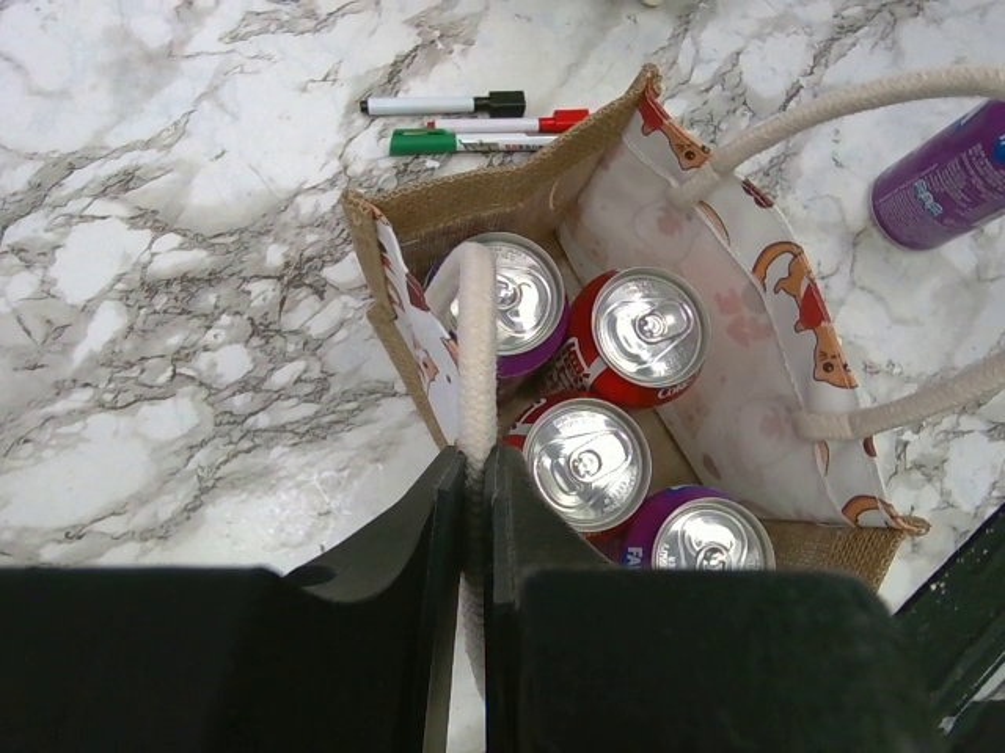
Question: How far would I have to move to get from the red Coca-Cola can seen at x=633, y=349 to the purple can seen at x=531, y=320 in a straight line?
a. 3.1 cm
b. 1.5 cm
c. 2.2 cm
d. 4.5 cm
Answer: d.

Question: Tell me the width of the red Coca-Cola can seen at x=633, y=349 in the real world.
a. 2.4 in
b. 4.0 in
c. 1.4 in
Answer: a.

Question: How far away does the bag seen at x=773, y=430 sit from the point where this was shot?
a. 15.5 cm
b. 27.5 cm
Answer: b.

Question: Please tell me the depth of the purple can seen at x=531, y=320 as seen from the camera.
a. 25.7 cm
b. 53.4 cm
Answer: a.

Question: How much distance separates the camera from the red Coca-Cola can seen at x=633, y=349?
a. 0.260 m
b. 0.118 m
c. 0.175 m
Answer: a.

